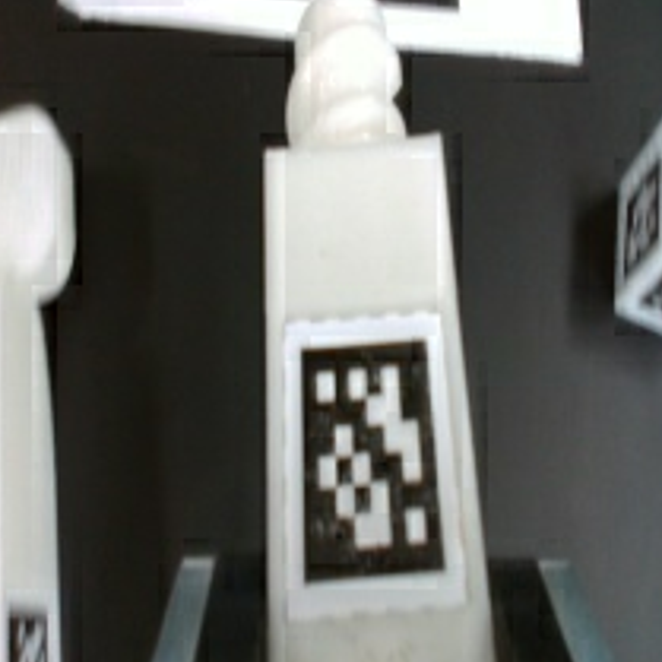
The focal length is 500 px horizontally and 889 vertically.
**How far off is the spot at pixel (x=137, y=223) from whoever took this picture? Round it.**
about 18 centimeters

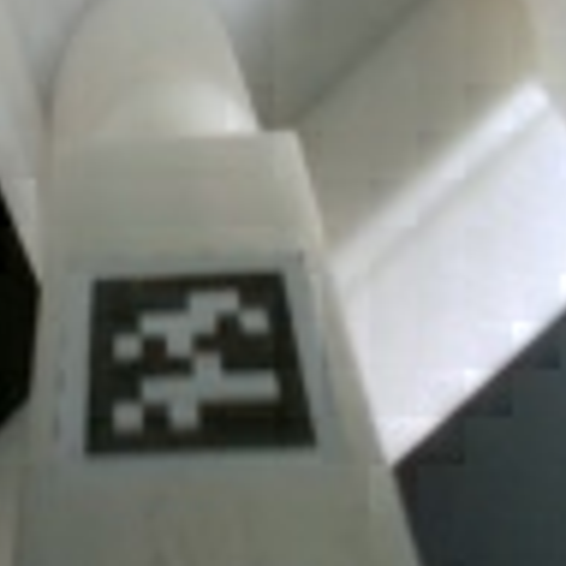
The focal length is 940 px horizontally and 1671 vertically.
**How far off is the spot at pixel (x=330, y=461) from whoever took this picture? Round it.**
about 8 centimeters

